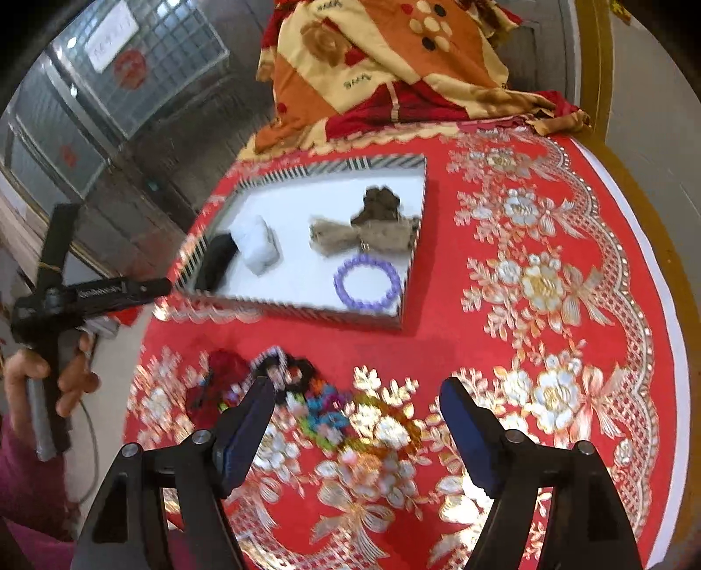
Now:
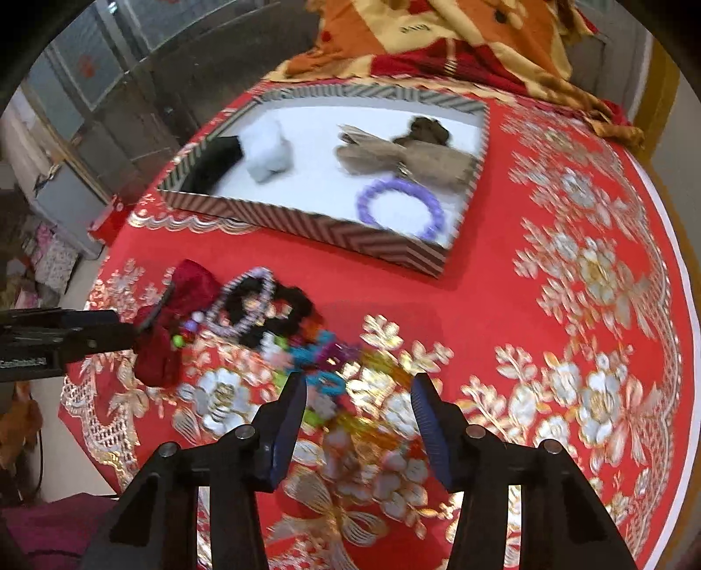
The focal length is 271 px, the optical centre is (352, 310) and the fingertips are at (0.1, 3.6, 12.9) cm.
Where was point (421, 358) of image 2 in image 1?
[397, 391]
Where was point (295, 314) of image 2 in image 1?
[305, 376]
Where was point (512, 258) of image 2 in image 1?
[460, 297]
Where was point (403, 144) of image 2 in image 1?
[359, 224]
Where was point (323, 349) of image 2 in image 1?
[328, 397]
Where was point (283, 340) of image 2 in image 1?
[300, 395]
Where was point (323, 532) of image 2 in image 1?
[350, 525]
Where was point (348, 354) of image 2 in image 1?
[346, 397]
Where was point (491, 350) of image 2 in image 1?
[448, 375]
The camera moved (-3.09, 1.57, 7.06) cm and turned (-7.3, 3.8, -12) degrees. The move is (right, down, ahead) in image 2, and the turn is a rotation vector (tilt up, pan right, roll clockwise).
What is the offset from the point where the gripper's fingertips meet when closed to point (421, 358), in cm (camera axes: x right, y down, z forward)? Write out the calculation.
In image 1: (397, 391)
Lens distortion: small
Corrected for the turn = (397, 391) rotated by (7.3, -3.8, 12) degrees = (364, 360)
Disparity in x = 364 - 421 = -57 px
Pixels from centre = 364 - 352 = 12 px
Depth = (focal length * move right - pixels from centre * move ahead) / disparity = (271 * (-3.09) - 12 * 7.06) / (-57) = (-837.39 - 84.72) / (-57) = -922.11 / (-57) = 16.2 cm
Right of the camera ≈ 4.3 cm
Down from the camera ≈ 2.9 cm
From the fingertips = (right, down, depth) - fingertips = (4.3, 2.9, 16.2) - (0.1, 3.6, 12.9) = (4.2, -0.7, 3.3) cm
Would the fingertips close on that exact spot? no
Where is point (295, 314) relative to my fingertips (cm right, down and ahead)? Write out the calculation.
In image 1: (305, 376)
Lens distortion: too large to triangulate
Depth ≈ 16.2 cm
Right of the camera = (x - centre x) * depth / focal length = (295 - 352) * 16.2 / 271 = -3.4 cm
Down from the camera = (y - centre y) * depth / focal length = (314 - 310) * 16.2 / 271 = 0.2 cm
From the fingertips = (right, down, depth) - fingertips = (-3.4, 0.2, 16.2) - (0.1, 3.6, 12.9) = (-3.5, -3.4, 3.3) cm
Would the fingertips close on that exact spot? no
